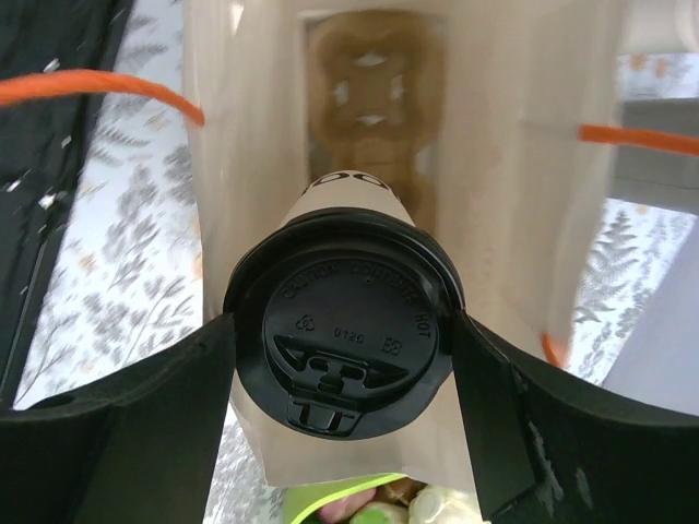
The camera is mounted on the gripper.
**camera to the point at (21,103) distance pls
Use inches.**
approximately 11.9 inches

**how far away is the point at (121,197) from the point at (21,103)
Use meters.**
approximately 0.089 meters

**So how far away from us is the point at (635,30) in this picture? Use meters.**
approximately 0.386 meters

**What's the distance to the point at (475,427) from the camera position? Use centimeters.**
approximately 11.8 centimeters

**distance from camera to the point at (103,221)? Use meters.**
approximately 0.347 meters

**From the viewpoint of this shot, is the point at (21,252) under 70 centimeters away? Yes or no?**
yes

